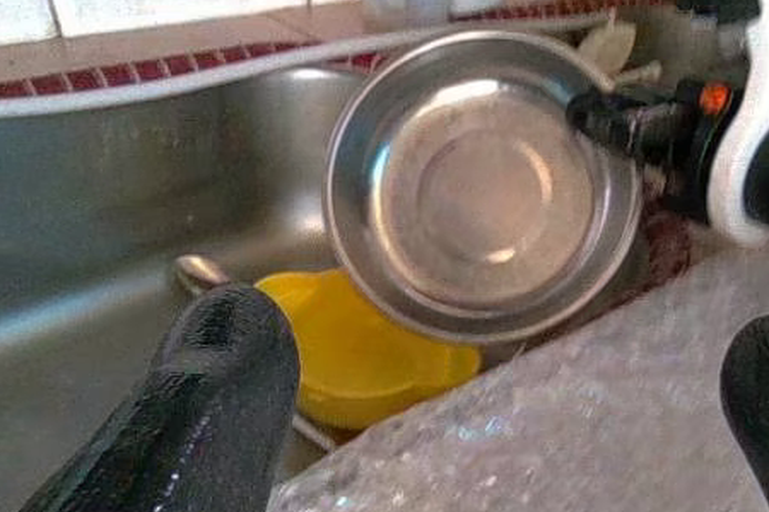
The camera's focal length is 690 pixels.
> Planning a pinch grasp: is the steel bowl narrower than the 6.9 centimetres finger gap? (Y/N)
N
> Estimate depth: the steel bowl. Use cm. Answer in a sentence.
The distance from the camera to the steel bowl comes out to 37.5 centimetres.
